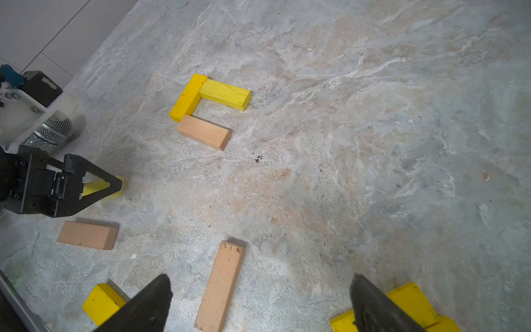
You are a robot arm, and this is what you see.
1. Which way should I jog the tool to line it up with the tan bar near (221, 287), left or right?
left
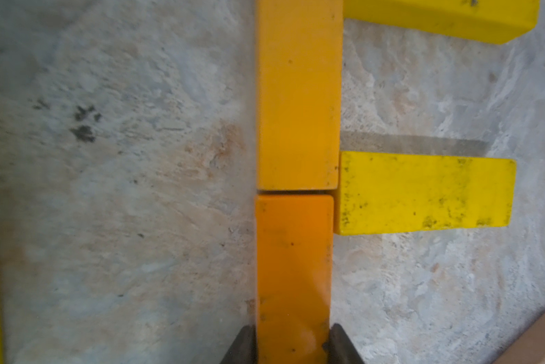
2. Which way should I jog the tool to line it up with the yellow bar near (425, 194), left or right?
right
